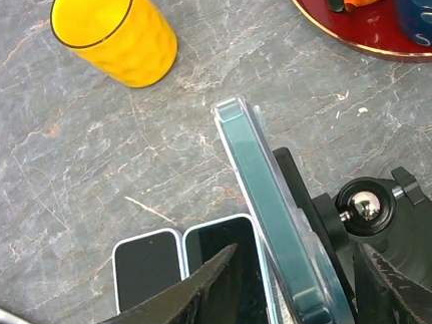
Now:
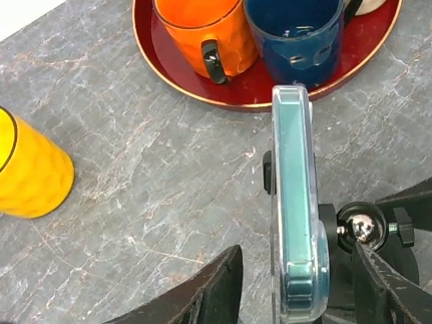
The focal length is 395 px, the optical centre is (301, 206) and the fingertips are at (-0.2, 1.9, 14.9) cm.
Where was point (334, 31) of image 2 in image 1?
out of view
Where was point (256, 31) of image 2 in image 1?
out of view
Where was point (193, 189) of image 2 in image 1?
[274, 112]
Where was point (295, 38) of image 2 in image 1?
out of view
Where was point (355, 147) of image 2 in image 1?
out of view
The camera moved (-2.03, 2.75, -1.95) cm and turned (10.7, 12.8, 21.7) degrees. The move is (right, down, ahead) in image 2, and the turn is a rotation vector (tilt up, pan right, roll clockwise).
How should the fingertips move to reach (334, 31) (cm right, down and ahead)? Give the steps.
In image 1: out of view, so can't triangulate
Depth ≈ 34.2 cm
Right of the camera = (x − centre x) × depth / focal length = (334 − 301) × 34.2 / 395 = 2.9 cm
Down from the camera = (y − centre y) × depth / focal length = (31 − 206) × 34.2 / 395 = -15.2 cm
Offset = (right, down, depth) − fingertips = (2.9, -15.2, 34.2) − (-0.2, 1.9, 14.9) = (3.1, -17.1, 19.3) cm
Would the fingertips close on that exact spot? no
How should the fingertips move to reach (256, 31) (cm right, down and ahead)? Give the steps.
In image 1: out of view, so can't triangulate
Depth ≈ 33.7 cm
Right of the camera = (x − centre x) × depth / focal length = (256 − 301) × 33.7 / 395 = -3.8 cm
Down from the camera = (y − centre y) × depth / focal length = (31 − 206) × 33.7 / 395 = -14.9 cm
Offset = (right, down, depth) − fingertips = (-3.8, -14.9, 33.7) − (-0.2, 1.9, 14.9) = (-3.6, -16.8, 18.8) cm
Would the fingertips close on that exact spot? no
